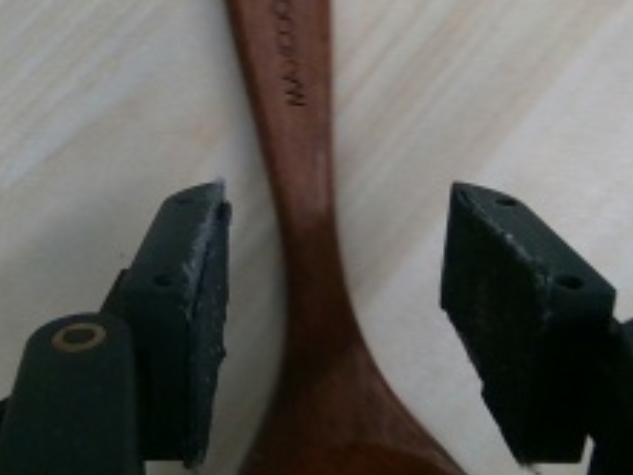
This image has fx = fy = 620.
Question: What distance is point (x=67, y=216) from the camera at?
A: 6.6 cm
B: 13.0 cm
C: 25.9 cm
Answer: B: 13.0 cm

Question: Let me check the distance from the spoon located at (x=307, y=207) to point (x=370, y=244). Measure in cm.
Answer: 1.8 cm

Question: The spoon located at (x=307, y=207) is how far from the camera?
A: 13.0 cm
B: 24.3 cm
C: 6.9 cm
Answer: A: 13.0 cm

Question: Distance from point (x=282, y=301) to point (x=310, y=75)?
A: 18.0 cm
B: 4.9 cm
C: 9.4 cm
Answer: B: 4.9 cm

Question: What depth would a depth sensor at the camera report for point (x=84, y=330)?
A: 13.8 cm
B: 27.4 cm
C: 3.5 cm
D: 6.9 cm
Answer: D: 6.9 cm

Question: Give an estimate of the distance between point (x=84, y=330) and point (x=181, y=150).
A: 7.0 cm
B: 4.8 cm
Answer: A: 7.0 cm

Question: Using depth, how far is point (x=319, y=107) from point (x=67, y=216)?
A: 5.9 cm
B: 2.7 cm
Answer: A: 5.9 cm

